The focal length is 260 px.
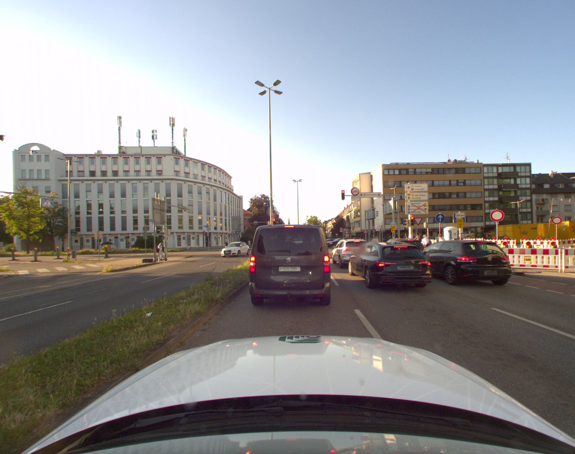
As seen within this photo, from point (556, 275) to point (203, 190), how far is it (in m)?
63.6

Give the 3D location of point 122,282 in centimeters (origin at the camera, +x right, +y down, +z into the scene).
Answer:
(-681, 228, 1084)

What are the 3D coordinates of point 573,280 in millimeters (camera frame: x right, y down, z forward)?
(9952, 1845, 8582)

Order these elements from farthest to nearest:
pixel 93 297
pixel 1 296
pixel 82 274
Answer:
pixel 82 274, pixel 1 296, pixel 93 297

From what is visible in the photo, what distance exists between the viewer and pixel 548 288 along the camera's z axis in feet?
24.0

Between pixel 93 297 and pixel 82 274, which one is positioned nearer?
pixel 93 297

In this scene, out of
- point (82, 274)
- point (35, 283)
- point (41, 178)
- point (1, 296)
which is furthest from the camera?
point (41, 178)

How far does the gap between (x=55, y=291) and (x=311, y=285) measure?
365 inches

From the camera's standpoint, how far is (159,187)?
193ft

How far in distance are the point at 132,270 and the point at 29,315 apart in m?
10.8

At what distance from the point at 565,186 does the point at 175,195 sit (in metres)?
91.8

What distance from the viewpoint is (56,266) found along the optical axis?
77.3 feet

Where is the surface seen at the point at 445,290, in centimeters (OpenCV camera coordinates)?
(461, 182, 730)

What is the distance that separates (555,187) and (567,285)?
7687cm

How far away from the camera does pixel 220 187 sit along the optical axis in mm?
68707

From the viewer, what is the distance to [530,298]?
242 inches

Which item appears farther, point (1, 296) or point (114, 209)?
point (114, 209)

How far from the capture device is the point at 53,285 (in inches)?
448

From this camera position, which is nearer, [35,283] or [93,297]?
[93,297]

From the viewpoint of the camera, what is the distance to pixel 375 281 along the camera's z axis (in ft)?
24.3

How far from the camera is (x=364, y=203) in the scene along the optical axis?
66.2 meters

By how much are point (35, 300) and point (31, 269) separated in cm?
2002

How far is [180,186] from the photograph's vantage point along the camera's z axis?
5984 cm
